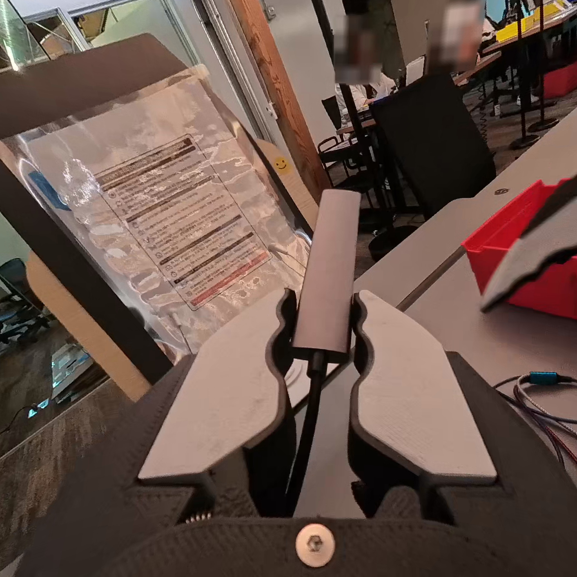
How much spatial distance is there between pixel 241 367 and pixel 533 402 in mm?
376

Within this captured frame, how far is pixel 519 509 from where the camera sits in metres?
0.05

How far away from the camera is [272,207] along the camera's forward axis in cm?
46.6

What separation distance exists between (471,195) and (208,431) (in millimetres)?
1238

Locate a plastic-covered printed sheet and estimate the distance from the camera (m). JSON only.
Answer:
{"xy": [171, 221], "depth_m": 0.420}

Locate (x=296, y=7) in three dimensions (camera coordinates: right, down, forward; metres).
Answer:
(0.176, -3.773, 4.848)

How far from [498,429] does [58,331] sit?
536.2 cm

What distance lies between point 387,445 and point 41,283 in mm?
416

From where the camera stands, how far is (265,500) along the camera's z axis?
0.33 m

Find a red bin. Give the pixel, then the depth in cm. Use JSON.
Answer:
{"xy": [562, 276], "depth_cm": 36.1}

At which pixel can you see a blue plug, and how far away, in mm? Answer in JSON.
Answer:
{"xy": [542, 377], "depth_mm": 330}

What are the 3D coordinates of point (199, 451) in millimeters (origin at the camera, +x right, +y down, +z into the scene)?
(-18, 34, 67)

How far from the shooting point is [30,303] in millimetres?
4776

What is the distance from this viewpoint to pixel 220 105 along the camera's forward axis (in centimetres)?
45.3

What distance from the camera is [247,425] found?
7.2cm

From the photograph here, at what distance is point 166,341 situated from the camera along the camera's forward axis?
1.317 feet

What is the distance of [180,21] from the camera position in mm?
3657

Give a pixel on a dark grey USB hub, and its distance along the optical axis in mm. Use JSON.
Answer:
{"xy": [330, 259], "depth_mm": 143}
